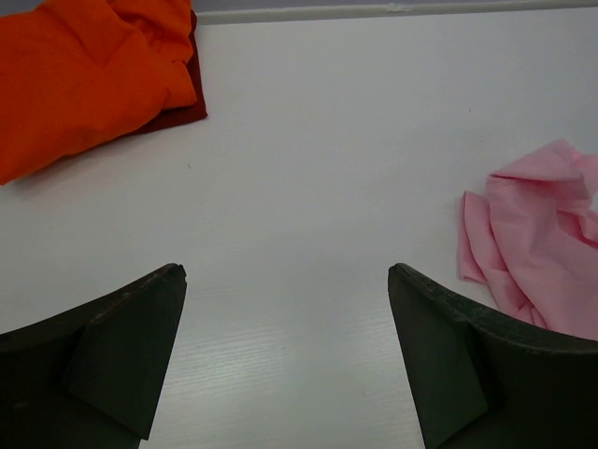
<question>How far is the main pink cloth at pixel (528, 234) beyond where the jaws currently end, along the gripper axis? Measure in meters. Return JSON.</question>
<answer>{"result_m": 0.144}</answer>
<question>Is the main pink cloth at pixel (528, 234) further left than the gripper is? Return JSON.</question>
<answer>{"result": false}</answer>
